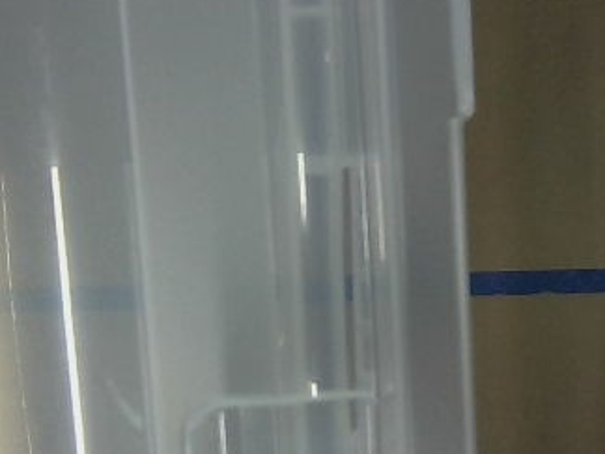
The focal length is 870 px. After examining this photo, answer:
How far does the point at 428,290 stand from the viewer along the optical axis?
17.8 centimetres

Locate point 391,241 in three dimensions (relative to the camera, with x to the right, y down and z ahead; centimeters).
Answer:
(1.8, 0.3, 17.7)

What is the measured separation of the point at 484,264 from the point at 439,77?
0.185 meters

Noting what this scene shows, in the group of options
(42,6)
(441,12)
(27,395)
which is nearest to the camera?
(441,12)

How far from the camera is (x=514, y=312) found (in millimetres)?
348

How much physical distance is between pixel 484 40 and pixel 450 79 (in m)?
0.169

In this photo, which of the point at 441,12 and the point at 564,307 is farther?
the point at 564,307

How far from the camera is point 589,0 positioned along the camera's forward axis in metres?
0.325

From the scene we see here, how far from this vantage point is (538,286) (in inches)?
13.58

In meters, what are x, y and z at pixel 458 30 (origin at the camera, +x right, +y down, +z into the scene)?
(0.031, -0.039, 0.170)

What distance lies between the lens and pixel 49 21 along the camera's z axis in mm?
329

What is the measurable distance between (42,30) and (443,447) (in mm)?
229

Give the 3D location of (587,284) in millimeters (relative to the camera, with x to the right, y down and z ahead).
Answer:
(115, 23, 344)

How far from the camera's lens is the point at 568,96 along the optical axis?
0.332 metres

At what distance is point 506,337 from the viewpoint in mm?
350

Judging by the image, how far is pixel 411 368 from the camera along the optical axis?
17.9 centimetres

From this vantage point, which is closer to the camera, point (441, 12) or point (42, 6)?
point (441, 12)

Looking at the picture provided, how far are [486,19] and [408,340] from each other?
188 millimetres

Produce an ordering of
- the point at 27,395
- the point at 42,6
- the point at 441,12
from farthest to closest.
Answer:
the point at 27,395 → the point at 42,6 → the point at 441,12

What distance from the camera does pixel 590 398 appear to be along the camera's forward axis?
353 mm
